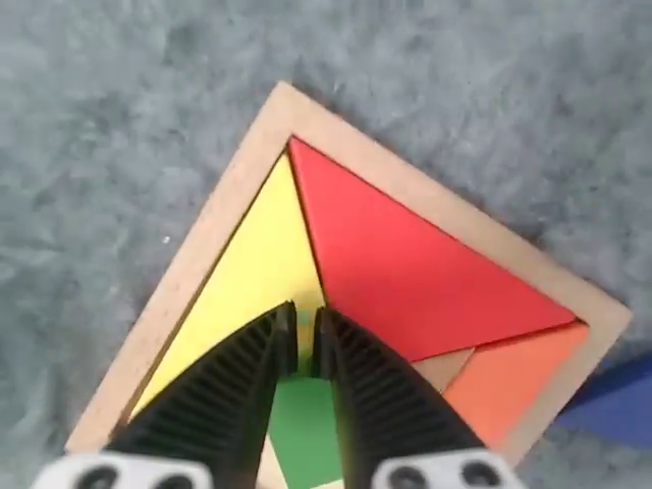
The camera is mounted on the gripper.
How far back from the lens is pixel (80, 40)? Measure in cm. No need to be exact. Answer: Somewhere near 12cm.
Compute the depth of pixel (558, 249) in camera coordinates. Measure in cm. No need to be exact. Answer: Pixel (558, 249) sits about 14cm away.
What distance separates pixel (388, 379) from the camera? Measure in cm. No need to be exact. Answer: 10cm or so.
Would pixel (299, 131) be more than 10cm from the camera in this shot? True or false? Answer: True
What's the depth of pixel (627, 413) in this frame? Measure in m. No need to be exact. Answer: 0.15m or so.
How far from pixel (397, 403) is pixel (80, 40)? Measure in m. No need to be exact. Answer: I get 0.12m.
